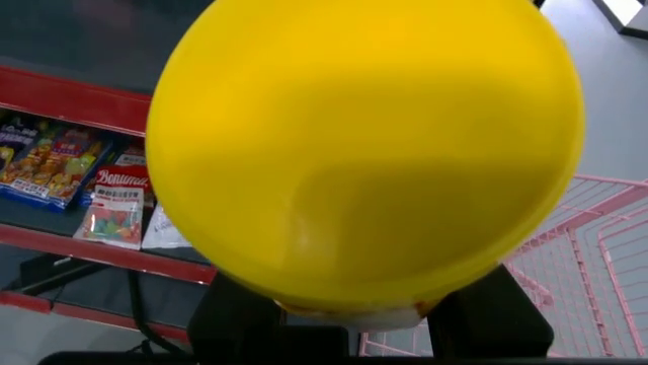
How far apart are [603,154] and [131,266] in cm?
243.1

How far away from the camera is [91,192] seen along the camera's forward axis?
0.694 metres

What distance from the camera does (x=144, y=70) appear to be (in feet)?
1.064

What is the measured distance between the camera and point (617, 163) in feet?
6.282

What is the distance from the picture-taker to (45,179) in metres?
0.678

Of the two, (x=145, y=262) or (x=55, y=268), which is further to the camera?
(x=55, y=268)

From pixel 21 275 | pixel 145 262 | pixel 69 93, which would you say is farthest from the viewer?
pixel 21 275

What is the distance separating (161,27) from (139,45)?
4.2 cm

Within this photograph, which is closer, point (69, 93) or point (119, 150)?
point (69, 93)

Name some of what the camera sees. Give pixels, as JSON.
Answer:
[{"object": "pink wire cart", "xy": [606, 252]}, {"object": "yellow-lidded can", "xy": [365, 142]}]

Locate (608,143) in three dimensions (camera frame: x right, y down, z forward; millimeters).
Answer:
(1728, -239, 1979)

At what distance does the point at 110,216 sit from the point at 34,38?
1.340 ft

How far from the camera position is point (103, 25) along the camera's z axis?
0.366m

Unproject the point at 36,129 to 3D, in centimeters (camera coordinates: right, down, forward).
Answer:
(-66.0, -12.5, 76.9)

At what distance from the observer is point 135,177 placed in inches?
27.05

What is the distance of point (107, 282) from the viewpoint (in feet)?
3.275

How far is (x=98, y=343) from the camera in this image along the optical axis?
97.9 cm

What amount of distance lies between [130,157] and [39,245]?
0.242m
